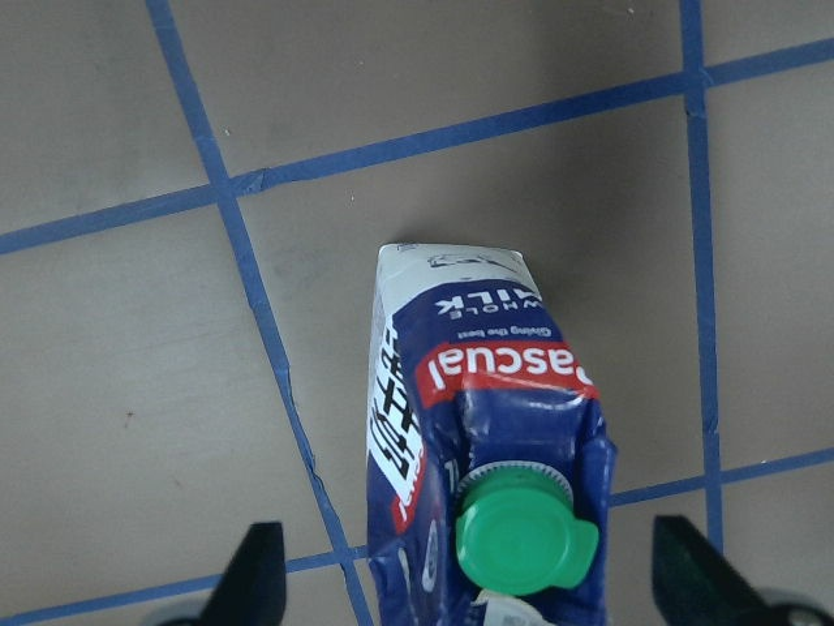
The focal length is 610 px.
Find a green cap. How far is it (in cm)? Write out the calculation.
Position in the image: (523, 544)
Opposite edges: (456, 531), (597, 531)
Apparent size = 597 - 456 = 141 px
Actual size ≈ 3.4 cm
Depth = focal length · actual size / apparent size = 610 · 3.4 / 141 = 14.7 cm
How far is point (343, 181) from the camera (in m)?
0.301
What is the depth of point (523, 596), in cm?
15.6
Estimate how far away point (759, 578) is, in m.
0.408
